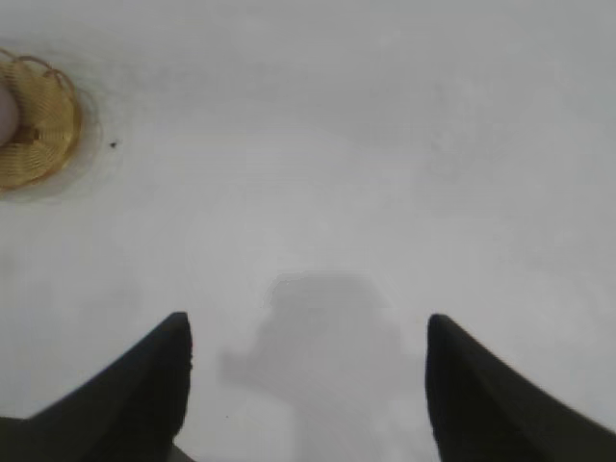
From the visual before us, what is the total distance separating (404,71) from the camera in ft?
1.428

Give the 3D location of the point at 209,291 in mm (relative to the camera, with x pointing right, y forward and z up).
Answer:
(-83, 404, -58)

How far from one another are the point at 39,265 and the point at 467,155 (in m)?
0.368

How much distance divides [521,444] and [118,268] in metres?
0.386

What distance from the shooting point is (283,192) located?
418mm

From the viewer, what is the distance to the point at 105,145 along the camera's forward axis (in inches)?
16.90

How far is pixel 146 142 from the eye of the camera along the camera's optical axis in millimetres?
429

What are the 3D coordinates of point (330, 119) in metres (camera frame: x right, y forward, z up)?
(0.017, 0.429, 0.088)

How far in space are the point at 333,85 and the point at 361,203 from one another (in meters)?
0.109

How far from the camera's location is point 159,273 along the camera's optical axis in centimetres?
40.8

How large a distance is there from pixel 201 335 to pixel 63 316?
0.114 m

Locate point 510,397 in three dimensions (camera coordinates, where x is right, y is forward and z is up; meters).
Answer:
(0.034, 0.084, -0.030)

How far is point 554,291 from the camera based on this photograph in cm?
40.0

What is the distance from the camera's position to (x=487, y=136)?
0.423 metres

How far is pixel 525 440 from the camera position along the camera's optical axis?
7.2cm

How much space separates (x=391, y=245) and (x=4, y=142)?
0.334m

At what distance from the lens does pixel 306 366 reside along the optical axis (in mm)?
392

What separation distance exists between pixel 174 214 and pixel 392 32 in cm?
24.9
